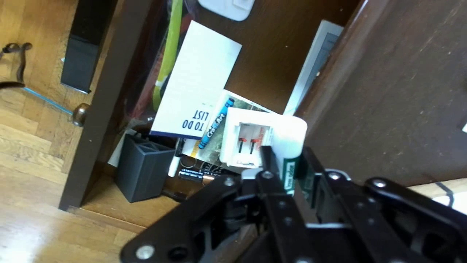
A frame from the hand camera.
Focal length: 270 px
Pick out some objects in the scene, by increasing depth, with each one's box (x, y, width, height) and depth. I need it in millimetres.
- white paper card: [150, 21, 92, 118], 288 mm
- dark gray plastic box: [115, 134, 59, 68], 312 mm
- blue crayon: [198, 98, 36, 51], 339 mm
- white marker: [168, 138, 18, 39], 343 mm
- white paper card: [108, 129, 28, 38], 346 mm

